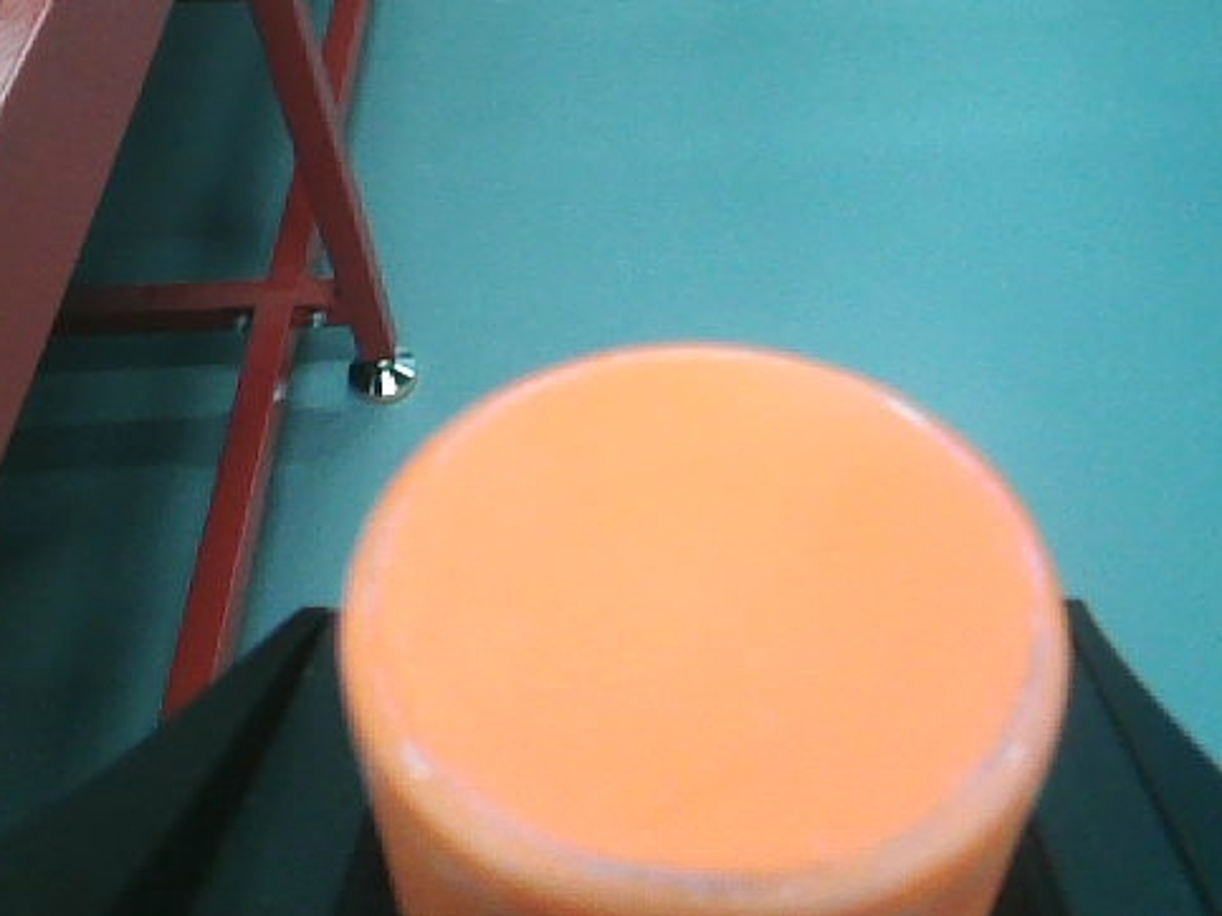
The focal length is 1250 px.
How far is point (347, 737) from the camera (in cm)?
11.0
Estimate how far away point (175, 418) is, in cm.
140.2
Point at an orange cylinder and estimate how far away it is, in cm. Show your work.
Location: (707, 651)
Endpoints: (342, 668), (1066, 668)
Apparent size = 1066 - 342 = 724 px
Real size: about 5.2 cm
Depth = focal length * real size / apparent size = 1250 * 5.2 / 724 = 9.0 cm
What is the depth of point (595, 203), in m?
1.620
